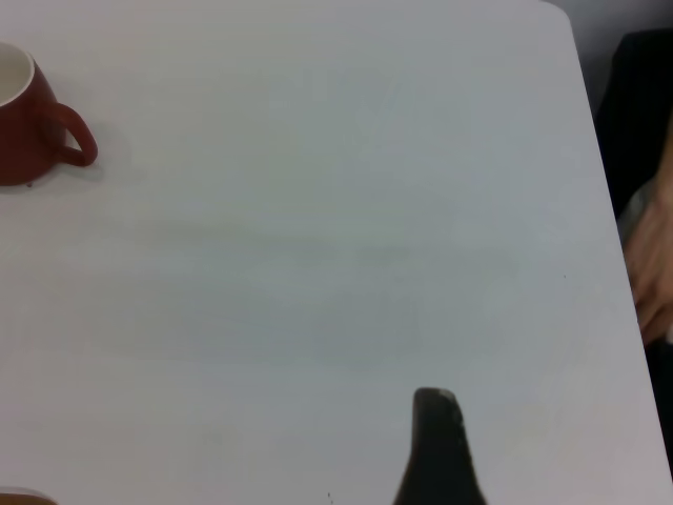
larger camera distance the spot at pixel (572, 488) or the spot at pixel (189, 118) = spot at pixel (189, 118)
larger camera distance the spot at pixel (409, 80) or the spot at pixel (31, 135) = spot at pixel (409, 80)
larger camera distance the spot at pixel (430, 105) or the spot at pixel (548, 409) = spot at pixel (430, 105)
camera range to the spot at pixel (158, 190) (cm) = 54.7
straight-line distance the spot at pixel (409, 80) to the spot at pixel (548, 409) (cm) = 33.9
